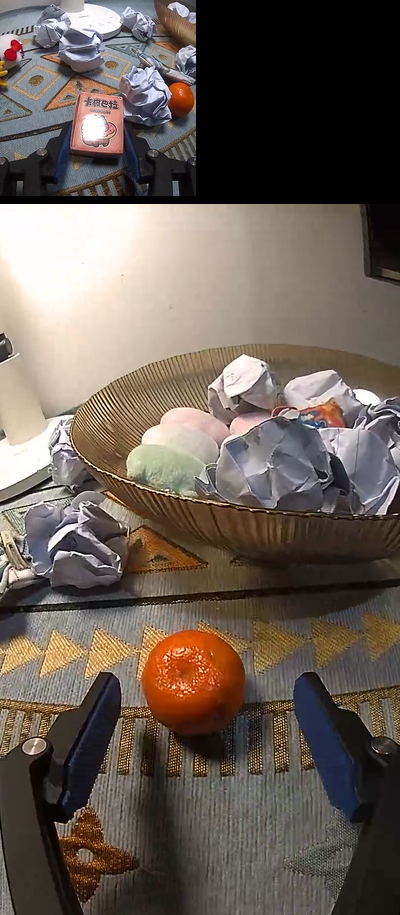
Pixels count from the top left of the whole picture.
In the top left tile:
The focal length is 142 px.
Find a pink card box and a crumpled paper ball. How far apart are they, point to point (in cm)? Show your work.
Pink card box: pixel (98, 122), depth ≈ 11.3 cm
Crumpled paper ball: pixel (145, 96), depth ≈ 11.3 cm
Offset across the image ≈ 4.4 cm
Depth offset = 11.3 - 11.3 = 0.0 cm
Distance = √(offset across the image² + depth offset²) = √(4.4² + 0.0²) = 4.4 cm
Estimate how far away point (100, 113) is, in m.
0.118
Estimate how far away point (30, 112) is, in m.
0.133
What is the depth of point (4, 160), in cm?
6.3
